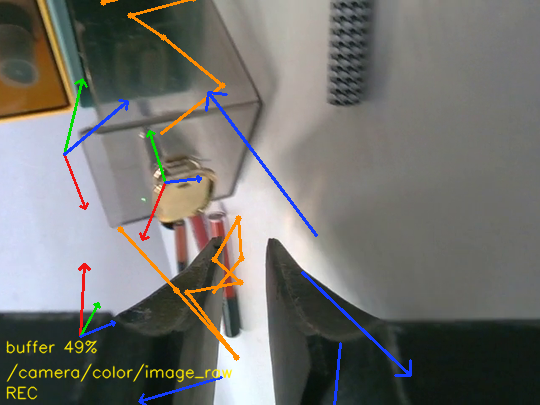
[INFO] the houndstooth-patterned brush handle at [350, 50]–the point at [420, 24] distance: 1.9 centimetres
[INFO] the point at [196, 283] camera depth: 9.7 centimetres
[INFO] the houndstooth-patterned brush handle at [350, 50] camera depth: 9.4 centimetres
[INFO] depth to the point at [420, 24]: 7.9 centimetres
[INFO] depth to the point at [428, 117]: 8.3 centimetres
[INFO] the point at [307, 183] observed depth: 13.9 centimetres
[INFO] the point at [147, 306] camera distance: 8.0 centimetres
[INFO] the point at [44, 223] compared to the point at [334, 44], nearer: The point at [334, 44]
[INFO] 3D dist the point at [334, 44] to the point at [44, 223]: 69.4 centimetres
